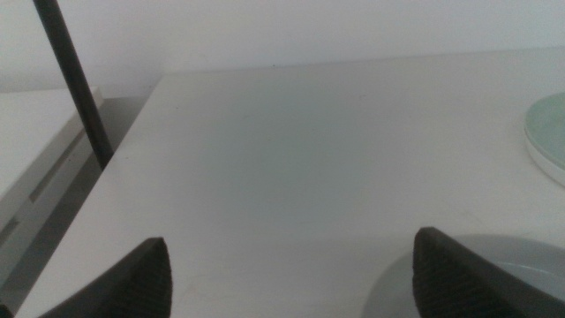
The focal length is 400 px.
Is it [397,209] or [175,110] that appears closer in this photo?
[397,209]

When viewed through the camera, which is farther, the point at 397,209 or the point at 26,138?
the point at 26,138

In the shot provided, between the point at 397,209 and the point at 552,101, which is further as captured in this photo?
the point at 552,101

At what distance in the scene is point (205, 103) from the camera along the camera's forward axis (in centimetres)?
53.6

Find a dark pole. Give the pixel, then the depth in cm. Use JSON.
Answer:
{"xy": [76, 84], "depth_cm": 40.6}

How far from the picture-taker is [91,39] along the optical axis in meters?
0.609

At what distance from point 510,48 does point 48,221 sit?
654mm

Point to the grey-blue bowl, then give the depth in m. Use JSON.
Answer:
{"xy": [398, 283], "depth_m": 0.266}

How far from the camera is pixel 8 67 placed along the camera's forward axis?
635mm

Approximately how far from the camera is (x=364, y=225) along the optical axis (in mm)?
317

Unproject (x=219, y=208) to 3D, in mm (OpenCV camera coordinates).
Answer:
(-59, 42, 351)

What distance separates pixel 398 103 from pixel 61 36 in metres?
0.368

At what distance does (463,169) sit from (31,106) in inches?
21.73

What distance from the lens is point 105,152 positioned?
45.4 centimetres

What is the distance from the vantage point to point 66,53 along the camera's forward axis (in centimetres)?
38.8

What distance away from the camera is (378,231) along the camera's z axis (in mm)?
310

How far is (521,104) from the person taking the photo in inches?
18.01

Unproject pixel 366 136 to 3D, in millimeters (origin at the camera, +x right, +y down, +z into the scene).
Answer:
(86, -26, 430)

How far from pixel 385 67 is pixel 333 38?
8.8cm
